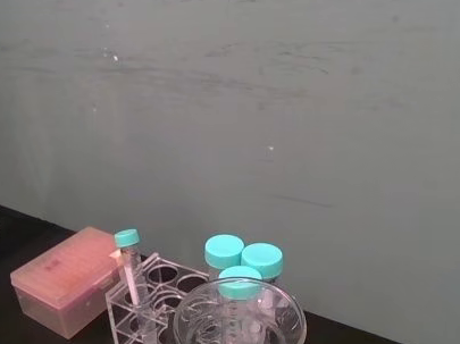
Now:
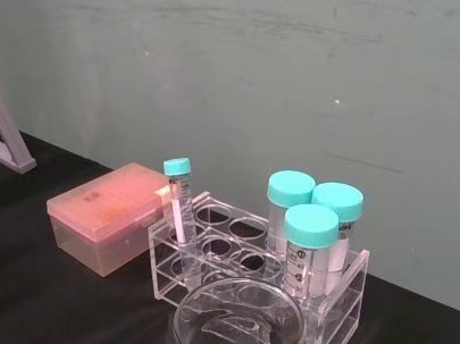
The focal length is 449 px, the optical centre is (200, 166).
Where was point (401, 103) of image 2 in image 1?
[325, 147]
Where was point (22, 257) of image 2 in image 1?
out of view
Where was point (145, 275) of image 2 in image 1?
[107, 334]
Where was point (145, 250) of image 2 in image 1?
[105, 310]
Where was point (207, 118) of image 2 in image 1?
[156, 167]
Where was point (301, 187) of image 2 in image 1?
[232, 250]
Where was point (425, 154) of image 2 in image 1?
[350, 190]
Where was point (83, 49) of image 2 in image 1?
[32, 107]
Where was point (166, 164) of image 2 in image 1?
[117, 236]
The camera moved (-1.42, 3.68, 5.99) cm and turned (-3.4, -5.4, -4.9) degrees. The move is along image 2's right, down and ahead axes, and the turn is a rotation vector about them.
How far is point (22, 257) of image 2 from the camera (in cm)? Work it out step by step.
Match in image 1: out of view, so can't triangulate
Estimated depth ≈ 45.6 cm
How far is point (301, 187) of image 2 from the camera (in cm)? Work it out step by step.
Match in image 1: (232, 250)
Lens distortion: small
Corrected for the turn = (232, 250) rotated by (3.4, 5.4, 4.9) degrees = (268, 228)
Disparity in y = 228 - 187 = 41 px
Pixels from centre = 228 - 166 = 62 px
Depth = (focal length · move down - pixels from centre · move ahead) / disparity = (449 · 3.68 - 62 · 5.99) / 41 = (1652.32 - 371.38) / 41 = 1280.94 / 41 = 31.2 cm
